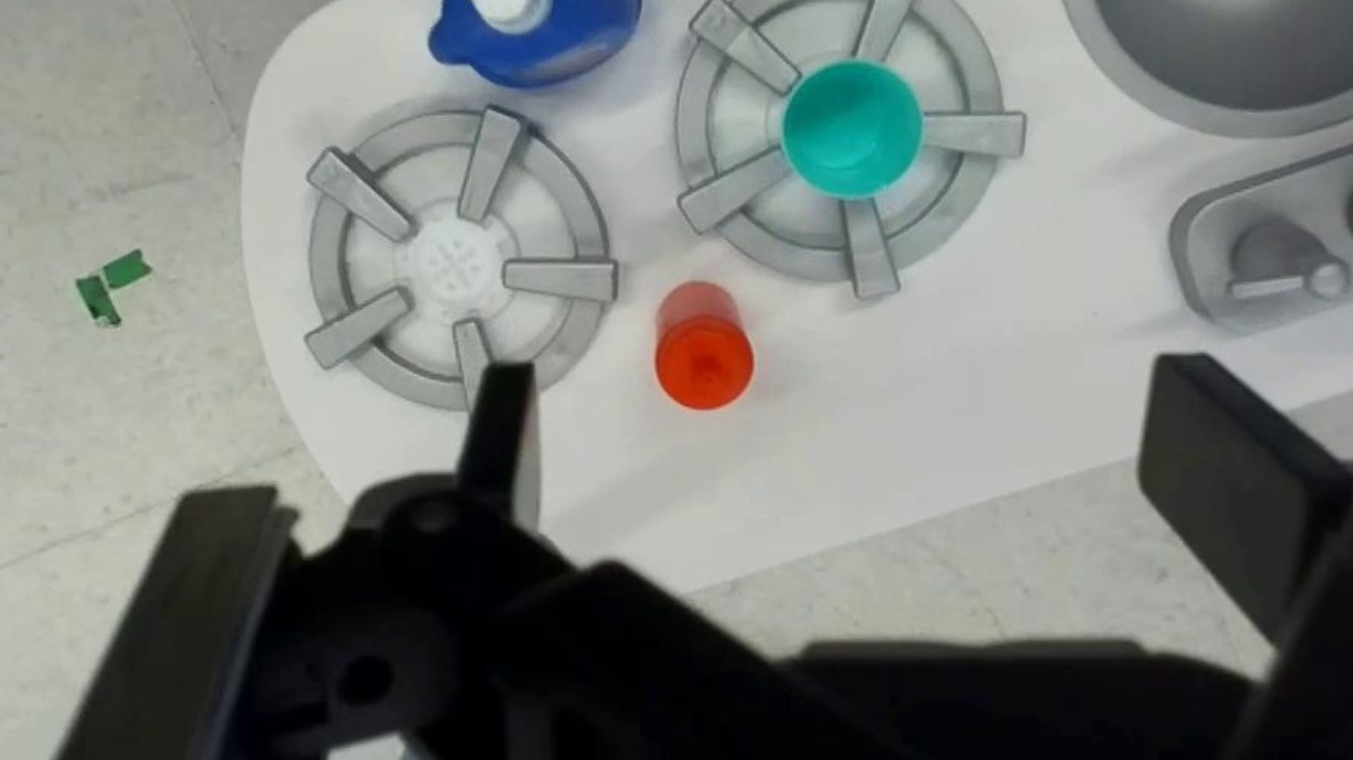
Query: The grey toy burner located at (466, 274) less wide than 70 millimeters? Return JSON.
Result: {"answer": false}
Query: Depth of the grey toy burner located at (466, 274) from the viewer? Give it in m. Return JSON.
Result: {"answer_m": 0.477}
